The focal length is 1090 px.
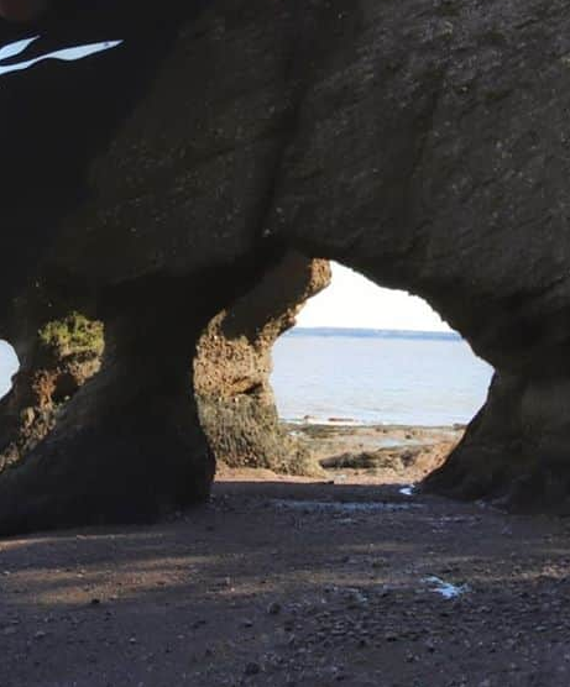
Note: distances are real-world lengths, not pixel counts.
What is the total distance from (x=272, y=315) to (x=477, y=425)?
484 cm

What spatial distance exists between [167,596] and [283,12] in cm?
513

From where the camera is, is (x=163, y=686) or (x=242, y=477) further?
(x=242, y=477)

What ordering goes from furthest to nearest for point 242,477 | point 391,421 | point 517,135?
point 391,421 → point 242,477 → point 517,135

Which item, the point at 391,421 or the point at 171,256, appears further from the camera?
the point at 391,421

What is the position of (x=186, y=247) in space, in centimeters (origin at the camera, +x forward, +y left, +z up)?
(908, 83, 81)

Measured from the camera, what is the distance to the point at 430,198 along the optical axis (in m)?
8.83

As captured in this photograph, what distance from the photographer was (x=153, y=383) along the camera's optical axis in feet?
32.7

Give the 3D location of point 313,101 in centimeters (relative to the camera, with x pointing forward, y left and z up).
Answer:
(908, -24, 204)

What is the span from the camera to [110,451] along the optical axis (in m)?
9.62

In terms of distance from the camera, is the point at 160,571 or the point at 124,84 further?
the point at 124,84

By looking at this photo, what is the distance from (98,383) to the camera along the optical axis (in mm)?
10118

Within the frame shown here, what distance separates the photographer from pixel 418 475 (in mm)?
16180

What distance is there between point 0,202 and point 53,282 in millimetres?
1010

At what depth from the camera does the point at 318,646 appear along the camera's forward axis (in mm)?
5488

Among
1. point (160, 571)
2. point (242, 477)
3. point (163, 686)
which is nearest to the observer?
point (163, 686)

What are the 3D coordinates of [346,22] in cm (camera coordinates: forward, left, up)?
(930, -53, 278)

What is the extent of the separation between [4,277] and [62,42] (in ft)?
6.58

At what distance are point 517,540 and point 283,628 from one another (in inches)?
100

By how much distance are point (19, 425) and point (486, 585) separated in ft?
35.3

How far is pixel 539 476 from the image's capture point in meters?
9.13

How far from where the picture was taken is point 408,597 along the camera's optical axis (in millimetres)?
6169

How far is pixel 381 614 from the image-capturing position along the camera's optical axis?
19.3 ft
